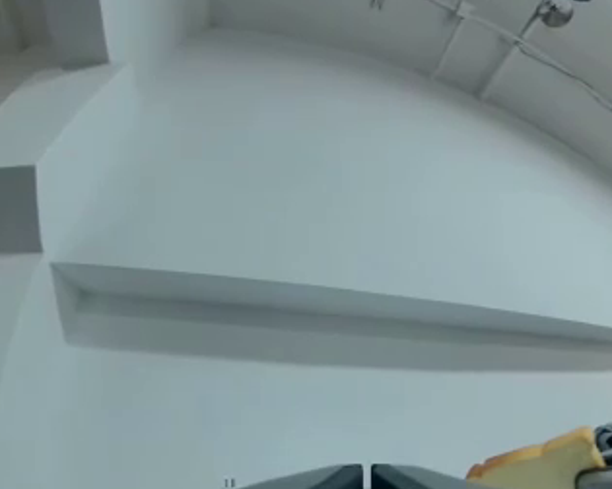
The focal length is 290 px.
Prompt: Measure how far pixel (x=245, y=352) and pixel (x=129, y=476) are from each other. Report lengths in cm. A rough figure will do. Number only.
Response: 42

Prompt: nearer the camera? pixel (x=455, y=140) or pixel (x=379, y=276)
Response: pixel (x=379, y=276)

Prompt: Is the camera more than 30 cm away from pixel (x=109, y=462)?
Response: yes

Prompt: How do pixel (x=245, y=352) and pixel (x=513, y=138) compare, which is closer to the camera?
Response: pixel (x=245, y=352)

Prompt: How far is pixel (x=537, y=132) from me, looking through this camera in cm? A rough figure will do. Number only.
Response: 162

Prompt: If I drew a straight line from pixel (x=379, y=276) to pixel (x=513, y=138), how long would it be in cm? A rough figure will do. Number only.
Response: 141

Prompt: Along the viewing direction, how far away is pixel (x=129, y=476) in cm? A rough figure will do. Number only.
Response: 51

